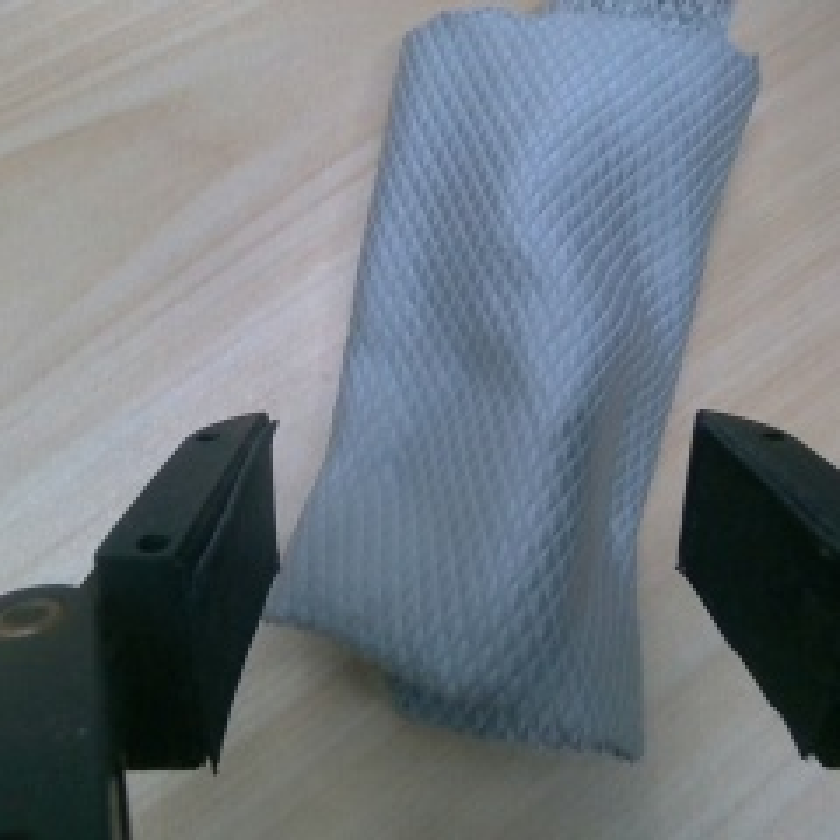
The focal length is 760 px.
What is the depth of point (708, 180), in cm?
14.9
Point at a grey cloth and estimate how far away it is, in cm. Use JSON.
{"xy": [572, 106], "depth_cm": 13.8}
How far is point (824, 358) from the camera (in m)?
0.154
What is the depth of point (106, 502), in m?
0.136
